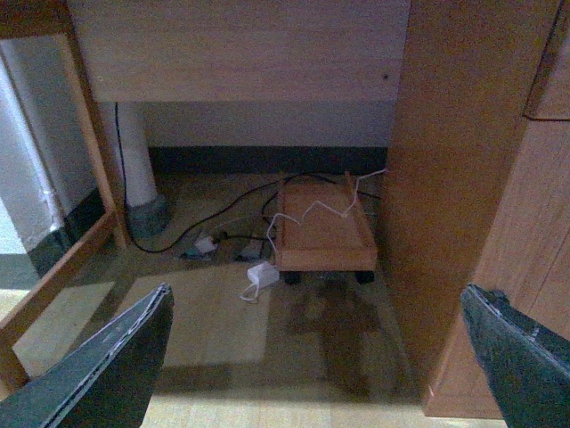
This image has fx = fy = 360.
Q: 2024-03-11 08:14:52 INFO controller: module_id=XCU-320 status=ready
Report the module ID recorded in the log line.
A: The module ID is XCU-320.
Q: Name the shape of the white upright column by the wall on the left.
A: Cylindrical
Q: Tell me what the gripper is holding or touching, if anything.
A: Nothing
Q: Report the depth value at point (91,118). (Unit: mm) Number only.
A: 853
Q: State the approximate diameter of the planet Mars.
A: Mars is about 6,780 kilometres in diameter.
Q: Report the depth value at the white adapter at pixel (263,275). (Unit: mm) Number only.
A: 901
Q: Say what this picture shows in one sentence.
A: The view is under a wooden desk, where cables and white plugs lie on the floor near a low wooden platform, with two dark gripper fingers in the foreground.
